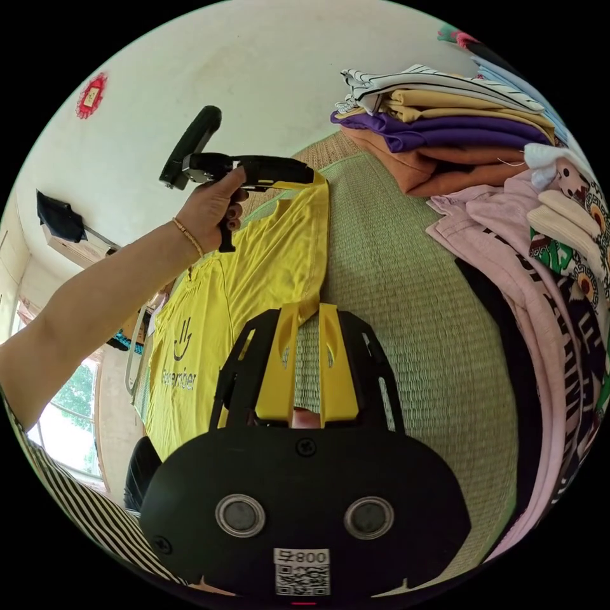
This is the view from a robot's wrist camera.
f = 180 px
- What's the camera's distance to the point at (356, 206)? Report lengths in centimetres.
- 26.3cm.
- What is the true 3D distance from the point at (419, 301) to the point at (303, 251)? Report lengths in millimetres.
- 194mm.
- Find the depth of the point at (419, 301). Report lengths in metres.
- 0.163m.
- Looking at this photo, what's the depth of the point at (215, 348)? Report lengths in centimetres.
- 34.7cm.
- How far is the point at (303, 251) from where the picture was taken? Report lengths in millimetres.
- 286mm.
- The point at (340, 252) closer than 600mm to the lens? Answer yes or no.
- Yes.
